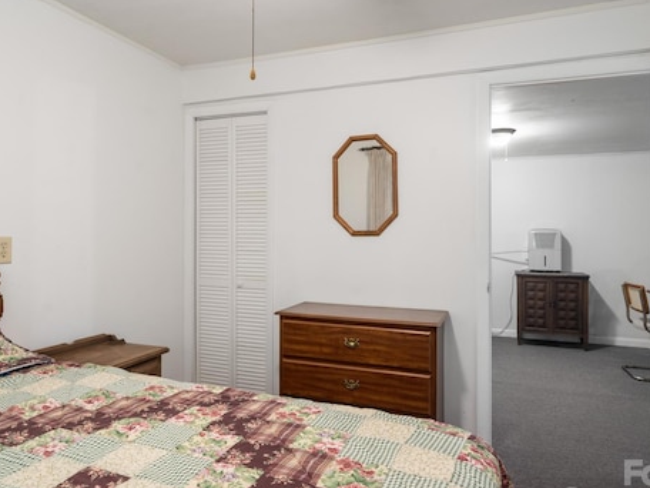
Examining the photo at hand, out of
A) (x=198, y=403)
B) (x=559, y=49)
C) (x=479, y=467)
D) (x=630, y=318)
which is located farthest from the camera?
(x=630, y=318)

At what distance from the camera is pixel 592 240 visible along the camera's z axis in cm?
586

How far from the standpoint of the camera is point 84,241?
8.42ft

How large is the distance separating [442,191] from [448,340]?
88 cm

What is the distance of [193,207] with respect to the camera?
3422 mm

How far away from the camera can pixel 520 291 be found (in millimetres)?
5721

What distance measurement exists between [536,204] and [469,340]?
159 inches

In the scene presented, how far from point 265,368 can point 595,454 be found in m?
2.06

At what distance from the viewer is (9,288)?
2.16 meters

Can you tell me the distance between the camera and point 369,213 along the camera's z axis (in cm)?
298

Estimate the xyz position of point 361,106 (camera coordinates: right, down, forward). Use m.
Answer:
(0.23, -0.88, 2.98)

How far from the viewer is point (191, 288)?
342 centimetres

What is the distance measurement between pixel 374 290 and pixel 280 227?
2.54 ft

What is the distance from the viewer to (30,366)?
172 centimetres

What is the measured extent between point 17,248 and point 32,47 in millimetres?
985

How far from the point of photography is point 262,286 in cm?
328

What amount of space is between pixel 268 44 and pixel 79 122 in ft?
4.04

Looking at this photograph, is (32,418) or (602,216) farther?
(602,216)

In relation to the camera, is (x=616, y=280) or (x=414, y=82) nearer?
(x=414, y=82)

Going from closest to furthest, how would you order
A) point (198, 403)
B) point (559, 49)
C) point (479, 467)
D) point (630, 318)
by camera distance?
point (479, 467), point (198, 403), point (559, 49), point (630, 318)

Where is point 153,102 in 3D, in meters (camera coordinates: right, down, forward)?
(-1.16, -0.95, 3.11)

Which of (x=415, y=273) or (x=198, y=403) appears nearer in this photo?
(x=198, y=403)

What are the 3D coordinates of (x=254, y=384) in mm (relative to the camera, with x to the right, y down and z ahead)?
(-500, 989, 3294)
